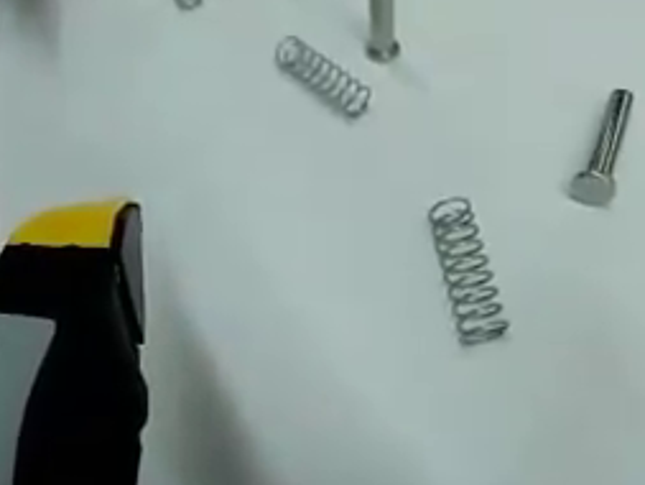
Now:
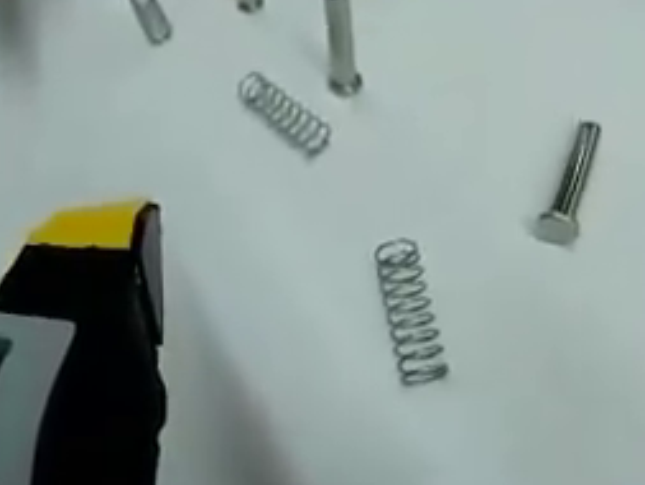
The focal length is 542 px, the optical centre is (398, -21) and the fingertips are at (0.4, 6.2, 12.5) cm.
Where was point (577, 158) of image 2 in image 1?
[611, 122]
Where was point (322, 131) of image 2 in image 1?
[362, 94]
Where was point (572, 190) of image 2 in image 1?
[607, 150]
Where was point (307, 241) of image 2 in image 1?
[350, 202]
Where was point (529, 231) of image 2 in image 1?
[564, 192]
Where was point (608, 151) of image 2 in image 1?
[637, 118]
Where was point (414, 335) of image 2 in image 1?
[472, 294]
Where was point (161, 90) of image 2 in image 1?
[192, 55]
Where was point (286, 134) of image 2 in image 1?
[325, 96]
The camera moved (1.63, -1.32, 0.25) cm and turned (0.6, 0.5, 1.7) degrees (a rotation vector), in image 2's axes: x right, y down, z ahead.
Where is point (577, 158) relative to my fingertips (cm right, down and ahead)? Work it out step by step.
Same point in image 1: (611, 122)
Lens distortion: too large to triangulate
Depth by eye ≈ 20.5 cm
Right of the camera ≈ 7.3 cm
Down from the camera ≈ 7.3 cm
Offset = (right, down, depth) − fingertips = (7.3, 7.3, 20.5) − (0.4, 6.2, 12.5) = (6.9, 1.1, 8.0) cm
Would closing now pinch that exact spot? no
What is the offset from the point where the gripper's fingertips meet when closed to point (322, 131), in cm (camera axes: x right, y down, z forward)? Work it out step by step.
Same point in image 1: (362, 94)
Lens distortion: small
Without the rotation = (362, 94) rotated by (-0.6, -0.5, -1.7) degrees = (361, 101)
Parallax in x = 361 − 322 = 39 px
Pixels from centre = 361 − 398 = -37 px
Depth = (focal length × move right − pixels from centre × move ahead) ÷ parallax = (542 × 1.63 − (-37) × 0.25) ÷ 39 = (883.46 − (-9.25)) ÷ 39 = 892.71 ÷ 39 = 22.9 cm
Right of the camera ≈ -3.3 cm
Down from the camera ≈ 6.6 cm
Offset = (right, down, depth) − fingertips = (-3.3, 6.6, 22.9) − (0.4, 6.2, 12.5) = (-3.7, 0.4, 10.4) cm
Would closing now pinch that exact spot? no
